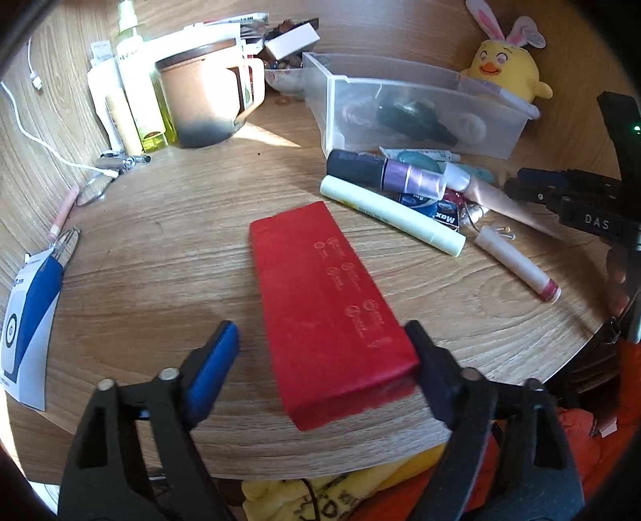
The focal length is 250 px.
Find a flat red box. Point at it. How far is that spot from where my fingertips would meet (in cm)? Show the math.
Where the fingertips would meet: at (320, 323), depth ≈ 13.1 cm
Flat red box: at (325, 305), depth ≈ 10.3 cm
Ahead = object depth - fingertip depth = 10.3 - 13.1 = -2.8 cm
Right of the fingertips ≈ 0.2 cm
Down from the fingertips ≈ -1.6 cm
Total distance = √(ahead² + right² + down²) = √((-2.8)² + 0.2² + (-1.6)²) = 3.2 cm
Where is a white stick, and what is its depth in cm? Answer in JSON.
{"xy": [393, 217], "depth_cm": 15.5}
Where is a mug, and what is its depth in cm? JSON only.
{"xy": [200, 104], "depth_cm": 18.8}
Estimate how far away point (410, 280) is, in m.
0.139
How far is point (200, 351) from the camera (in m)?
0.081
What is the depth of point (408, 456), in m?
0.083
